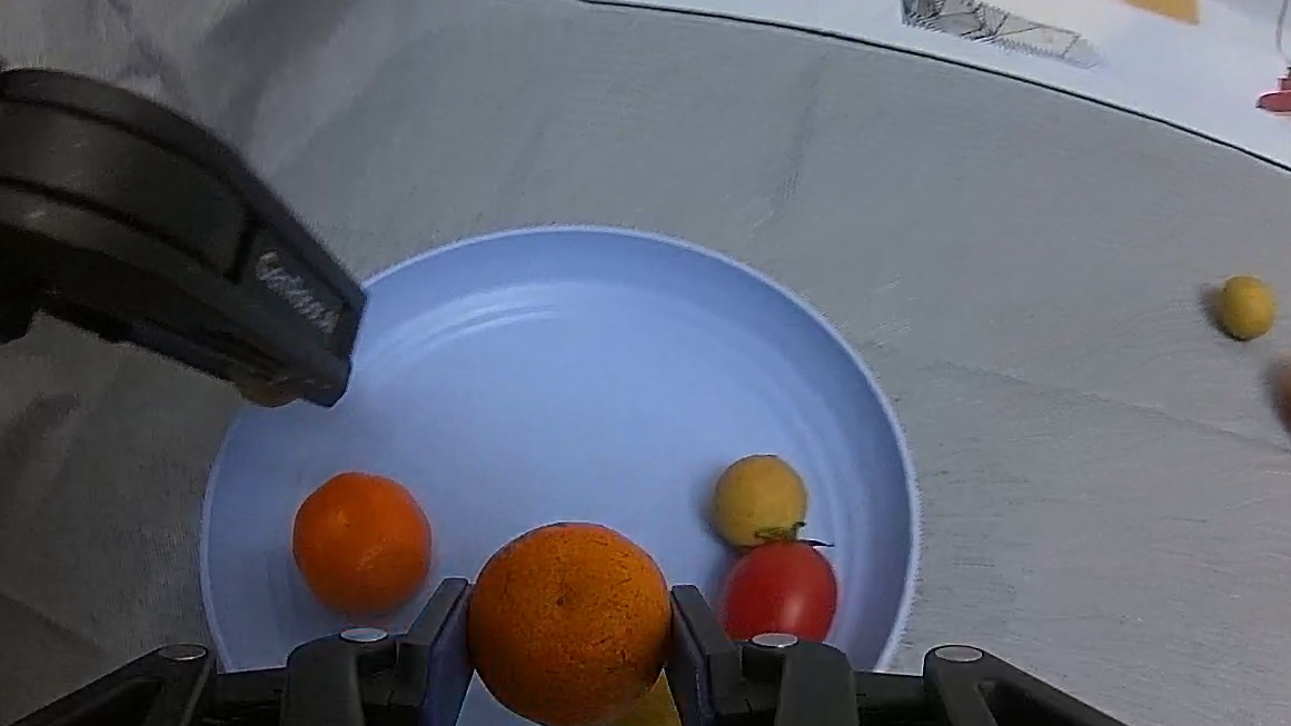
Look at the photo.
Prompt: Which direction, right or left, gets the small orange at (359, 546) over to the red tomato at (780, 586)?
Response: right

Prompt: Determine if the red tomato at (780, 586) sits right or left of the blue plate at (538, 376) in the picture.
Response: right

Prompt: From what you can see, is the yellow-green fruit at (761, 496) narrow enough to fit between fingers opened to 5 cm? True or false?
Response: True

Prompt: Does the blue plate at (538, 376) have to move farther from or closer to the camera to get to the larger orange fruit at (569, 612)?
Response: closer

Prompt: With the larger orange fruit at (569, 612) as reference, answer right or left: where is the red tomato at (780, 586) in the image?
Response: right

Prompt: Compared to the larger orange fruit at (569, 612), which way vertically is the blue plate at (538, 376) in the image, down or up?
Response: up

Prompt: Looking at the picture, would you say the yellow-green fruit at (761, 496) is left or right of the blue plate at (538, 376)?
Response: right

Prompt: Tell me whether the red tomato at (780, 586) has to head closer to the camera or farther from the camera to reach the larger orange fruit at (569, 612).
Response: closer

